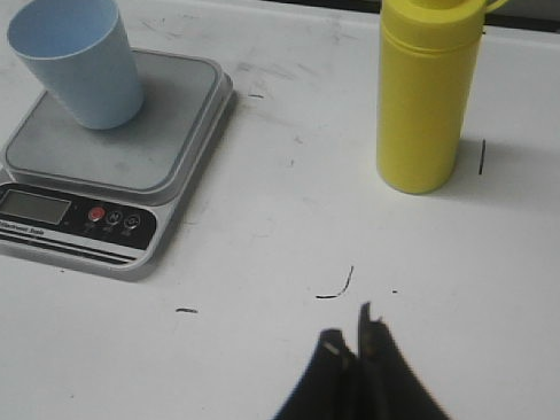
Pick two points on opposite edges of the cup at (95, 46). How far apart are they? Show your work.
Actual size ≈ 7.1 cm
Opposite edges: (46, 89), (122, 24)
Size in the image = √((122 - 46)² + (89 - 24)²) = 100 px
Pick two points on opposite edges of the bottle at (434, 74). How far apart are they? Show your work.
Actual size ≈ 5.7 cm
Opposite edges: (380, 69), (471, 78)
Size in the image = √((471 - 380)² + (78 - 69)²) = 91 px
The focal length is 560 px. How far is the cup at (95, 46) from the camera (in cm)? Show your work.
Depth = focal length × actual size / size in the image = 560 × 7.1 / 100 = 39.8 cm
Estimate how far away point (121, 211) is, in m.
0.42
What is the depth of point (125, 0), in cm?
59.7
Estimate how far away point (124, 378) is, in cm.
37.3
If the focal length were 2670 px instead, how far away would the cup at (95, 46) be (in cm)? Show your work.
Depth = focal length × actual size / size in the image = 2670 × 7.1 / 100 = 189.6 cm
